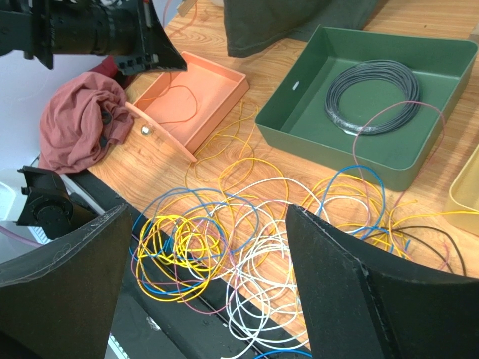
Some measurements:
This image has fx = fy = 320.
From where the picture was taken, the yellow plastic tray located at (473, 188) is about thirty-four centimetres away.
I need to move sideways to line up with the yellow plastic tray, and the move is twenty-eight centimetres to the right.
